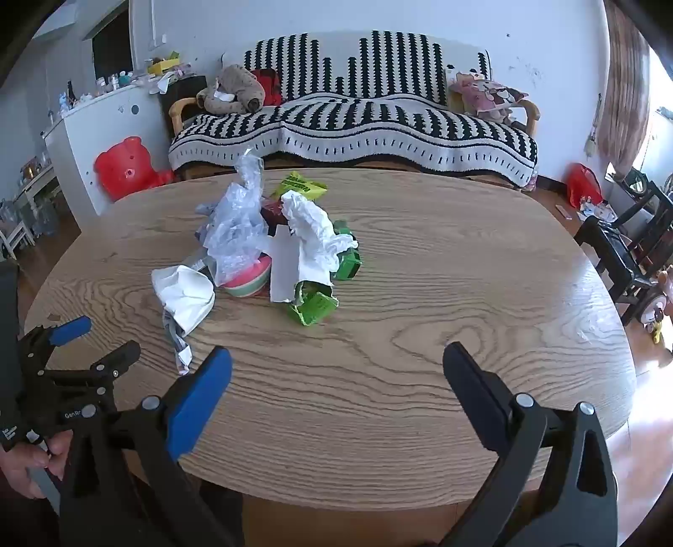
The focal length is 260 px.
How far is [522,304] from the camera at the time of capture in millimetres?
250

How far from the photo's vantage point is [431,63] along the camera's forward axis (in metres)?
0.974

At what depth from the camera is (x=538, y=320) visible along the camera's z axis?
23.2 cm

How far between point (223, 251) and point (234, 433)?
0.172m

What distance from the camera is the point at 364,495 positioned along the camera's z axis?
13.8 centimetres

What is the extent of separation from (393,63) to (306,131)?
748 mm

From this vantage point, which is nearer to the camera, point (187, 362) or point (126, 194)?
point (187, 362)

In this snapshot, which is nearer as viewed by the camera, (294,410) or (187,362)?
(294,410)

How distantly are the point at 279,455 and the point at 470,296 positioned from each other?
0.249 metres

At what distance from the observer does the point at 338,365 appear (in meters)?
0.217

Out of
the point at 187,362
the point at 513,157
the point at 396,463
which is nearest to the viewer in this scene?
the point at 396,463

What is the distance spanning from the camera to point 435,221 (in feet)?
1.197

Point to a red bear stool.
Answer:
(126,166)

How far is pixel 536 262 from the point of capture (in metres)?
0.298

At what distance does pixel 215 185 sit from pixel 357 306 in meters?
0.433

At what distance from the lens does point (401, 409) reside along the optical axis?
0.186 meters

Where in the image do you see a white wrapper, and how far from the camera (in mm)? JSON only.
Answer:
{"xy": [185, 294], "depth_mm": 214}

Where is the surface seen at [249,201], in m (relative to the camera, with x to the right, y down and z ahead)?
(-0.099, -0.083, 0.269)

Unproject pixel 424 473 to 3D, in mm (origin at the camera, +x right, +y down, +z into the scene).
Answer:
(66, 150, 146)
